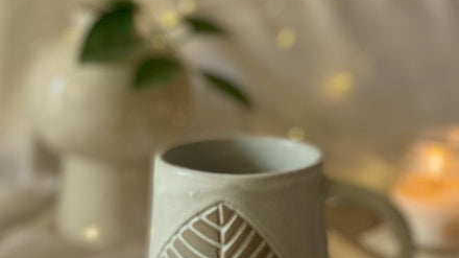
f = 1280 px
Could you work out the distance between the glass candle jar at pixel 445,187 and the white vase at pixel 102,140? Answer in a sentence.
Taking depth into account, the glass candle jar at pixel 445,187 and the white vase at pixel 102,140 are 25.0 centimeters apart.

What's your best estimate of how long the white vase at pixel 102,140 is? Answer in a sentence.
The real-world length of the white vase at pixel 102,140 comes to approximately 15.8 centimeters.

